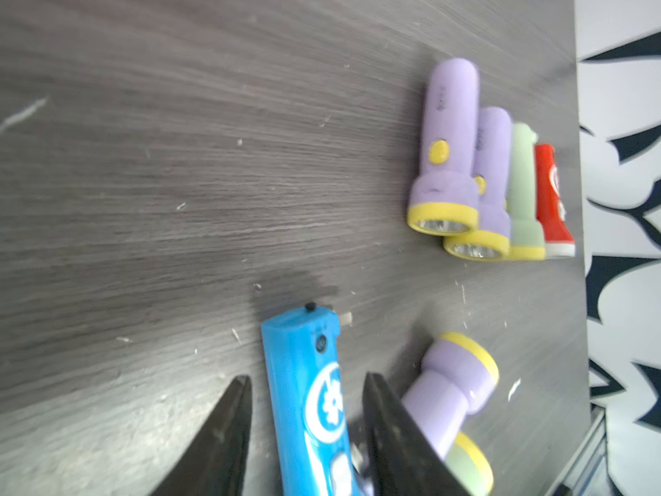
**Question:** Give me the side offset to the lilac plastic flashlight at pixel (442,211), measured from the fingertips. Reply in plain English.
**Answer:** Something like 3.6 inches right.

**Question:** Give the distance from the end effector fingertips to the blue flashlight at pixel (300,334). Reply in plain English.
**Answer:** About 1.1 inches straight-line.

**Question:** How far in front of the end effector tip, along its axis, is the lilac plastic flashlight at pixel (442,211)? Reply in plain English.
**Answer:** About 4.4 inches along the axis.

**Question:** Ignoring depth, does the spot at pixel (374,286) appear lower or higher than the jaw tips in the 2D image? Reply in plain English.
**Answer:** The spot at pixel (374,286) is higher in the 2D image.

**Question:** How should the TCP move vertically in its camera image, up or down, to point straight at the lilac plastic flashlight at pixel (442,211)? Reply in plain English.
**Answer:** Shift up.

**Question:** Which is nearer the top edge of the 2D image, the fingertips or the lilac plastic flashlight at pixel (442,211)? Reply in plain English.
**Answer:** The lilac plastic flashlight at pixel (442,211) is closer to the top edge than the fingertips.

